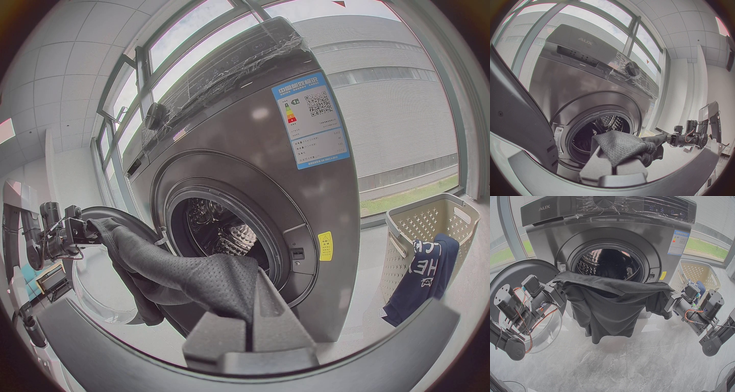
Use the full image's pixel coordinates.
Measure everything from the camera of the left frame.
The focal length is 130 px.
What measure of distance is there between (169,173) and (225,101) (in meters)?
0.193

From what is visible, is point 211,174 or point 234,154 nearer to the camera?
point 234,154

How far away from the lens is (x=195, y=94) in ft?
0.554

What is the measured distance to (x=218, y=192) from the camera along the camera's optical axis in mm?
225

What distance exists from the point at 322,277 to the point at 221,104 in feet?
1.065

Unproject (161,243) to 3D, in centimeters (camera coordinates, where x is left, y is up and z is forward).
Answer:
(26.0, -15.1, 36.0)

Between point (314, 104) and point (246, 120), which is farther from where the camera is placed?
point (246, 120)

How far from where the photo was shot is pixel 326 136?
0.132m

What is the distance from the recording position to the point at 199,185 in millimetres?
240

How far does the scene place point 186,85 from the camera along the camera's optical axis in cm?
17.6

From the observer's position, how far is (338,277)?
17.6cm

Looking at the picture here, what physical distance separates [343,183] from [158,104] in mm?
350

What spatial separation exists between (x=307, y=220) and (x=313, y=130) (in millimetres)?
117

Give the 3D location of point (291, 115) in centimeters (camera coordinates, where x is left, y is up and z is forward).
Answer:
(-5.6, 9.6, 13.9)

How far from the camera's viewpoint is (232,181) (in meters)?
0.208

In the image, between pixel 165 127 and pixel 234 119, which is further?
pixel 165 127

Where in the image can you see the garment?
(204, 276)

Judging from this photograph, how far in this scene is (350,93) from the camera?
0.575 m
